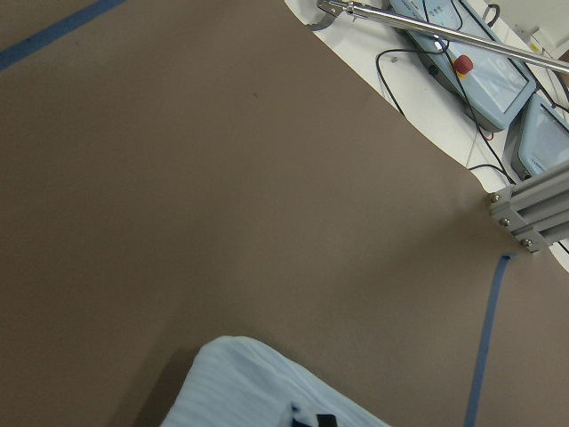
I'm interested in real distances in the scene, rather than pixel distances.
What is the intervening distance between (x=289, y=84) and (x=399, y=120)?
4.93 inches

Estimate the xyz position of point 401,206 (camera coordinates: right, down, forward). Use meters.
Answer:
(0.102, -0.008, 0.364)

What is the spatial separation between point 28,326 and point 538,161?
74.5 centimetres

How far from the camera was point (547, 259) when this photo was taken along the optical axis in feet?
1.45

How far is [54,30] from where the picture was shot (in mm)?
269

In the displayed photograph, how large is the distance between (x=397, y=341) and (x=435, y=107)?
458 mm

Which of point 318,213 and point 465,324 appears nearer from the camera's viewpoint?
point 318,213

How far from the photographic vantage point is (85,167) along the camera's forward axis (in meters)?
0.24

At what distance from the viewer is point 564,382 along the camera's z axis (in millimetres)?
377

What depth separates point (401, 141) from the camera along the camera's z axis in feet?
1.31

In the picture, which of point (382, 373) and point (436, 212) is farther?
point (436, 212)

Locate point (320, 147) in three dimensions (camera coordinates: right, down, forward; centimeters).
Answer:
(3.0, -5.7, 34.4)

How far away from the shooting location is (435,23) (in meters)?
0.69

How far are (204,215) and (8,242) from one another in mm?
107

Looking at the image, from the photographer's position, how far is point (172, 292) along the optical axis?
0.790 feet

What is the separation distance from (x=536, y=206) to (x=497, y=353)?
0.14 meters

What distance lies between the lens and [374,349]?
11.52 inches

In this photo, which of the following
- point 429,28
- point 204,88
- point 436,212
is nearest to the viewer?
point 204,88

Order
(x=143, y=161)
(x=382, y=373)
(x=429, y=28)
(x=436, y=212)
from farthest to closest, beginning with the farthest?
(x=429, y=28) > (x=436, y=212) > (x=382, y=373) > (x=143, y=161)

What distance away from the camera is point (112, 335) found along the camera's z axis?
0.22 meters

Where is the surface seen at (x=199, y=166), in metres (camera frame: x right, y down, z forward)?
(-0.058, -0.033, 0.282)

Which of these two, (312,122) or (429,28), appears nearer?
(312,122)

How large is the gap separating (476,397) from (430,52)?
529 mm
